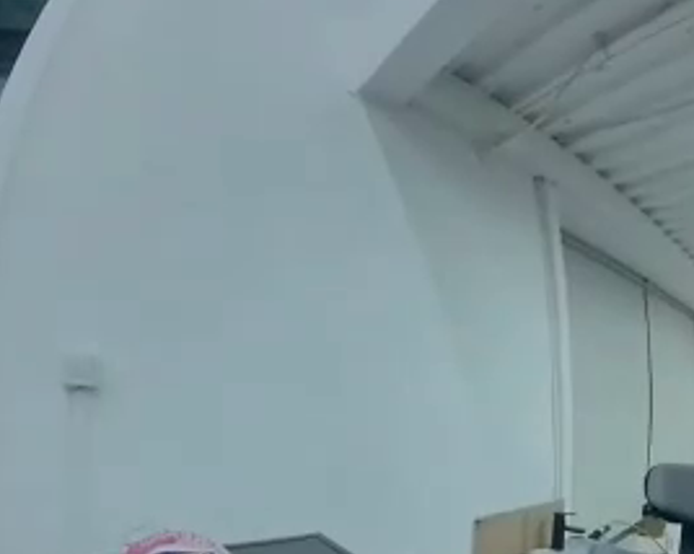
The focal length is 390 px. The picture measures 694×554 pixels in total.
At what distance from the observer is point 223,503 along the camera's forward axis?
0.900 meters

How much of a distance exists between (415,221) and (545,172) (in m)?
1.032

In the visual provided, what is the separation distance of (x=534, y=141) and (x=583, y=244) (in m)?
0.910

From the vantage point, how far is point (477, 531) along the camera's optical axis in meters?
1.233

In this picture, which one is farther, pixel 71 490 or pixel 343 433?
pixel 343 433

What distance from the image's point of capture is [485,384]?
1.463m

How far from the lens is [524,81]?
175.8cm

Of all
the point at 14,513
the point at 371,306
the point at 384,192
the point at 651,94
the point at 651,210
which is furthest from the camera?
the point at 651,210

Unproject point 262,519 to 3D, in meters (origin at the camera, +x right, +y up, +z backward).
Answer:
(-0.243, -0.664, -0.930)

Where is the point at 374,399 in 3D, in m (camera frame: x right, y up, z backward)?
(0.089, -0.392, -1.206)

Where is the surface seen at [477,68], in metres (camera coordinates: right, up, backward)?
(0.579, 0.974, -1.738)

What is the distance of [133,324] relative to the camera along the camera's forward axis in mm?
951

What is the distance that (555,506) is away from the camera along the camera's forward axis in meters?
1.442

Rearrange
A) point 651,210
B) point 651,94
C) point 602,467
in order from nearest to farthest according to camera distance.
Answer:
point 651,94 → point 602,467 → point 651,210

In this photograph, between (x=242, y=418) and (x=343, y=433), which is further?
(x=343, y=433)

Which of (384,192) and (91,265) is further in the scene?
(384,192)

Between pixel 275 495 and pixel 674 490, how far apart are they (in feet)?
3.467

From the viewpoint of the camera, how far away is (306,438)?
3.492 ft

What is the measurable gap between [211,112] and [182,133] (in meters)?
0.127

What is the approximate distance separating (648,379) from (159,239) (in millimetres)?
3432

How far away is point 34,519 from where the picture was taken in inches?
26.58

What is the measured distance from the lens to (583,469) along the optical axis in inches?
74.68

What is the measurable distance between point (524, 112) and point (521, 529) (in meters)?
1.997
